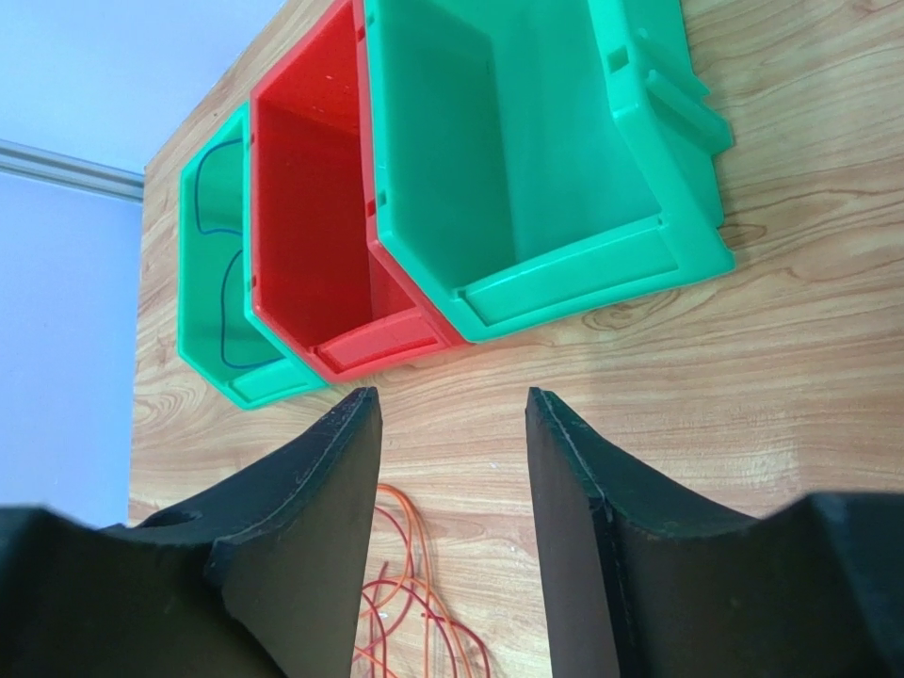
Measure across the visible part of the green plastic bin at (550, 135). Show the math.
Physical span ≈ 13.8 cm
Edges: (376, 174), (728, 146)
Span in pixels = √((728 − 376)² + (174 − 146)²) = 353 px
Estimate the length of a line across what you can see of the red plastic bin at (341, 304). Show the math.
Physical span ≈ 18.4 cm
Edges: (278, 62), (374, 372)
Span in pixels = √((374 − 278)² + (372 − 62)²) = 325 px
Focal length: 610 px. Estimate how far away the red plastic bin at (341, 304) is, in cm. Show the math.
Depth = focal length × physical span / span in pixels = 610 × 18.4 / 325 = 34.5 cm
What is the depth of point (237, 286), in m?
0.455
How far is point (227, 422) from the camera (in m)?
0.542
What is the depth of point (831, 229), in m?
0.201
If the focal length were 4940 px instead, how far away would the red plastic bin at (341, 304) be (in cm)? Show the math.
Depth = focal length × physical span / span in pixels = 4940 × 18.4 / 325 = 279.7 cm
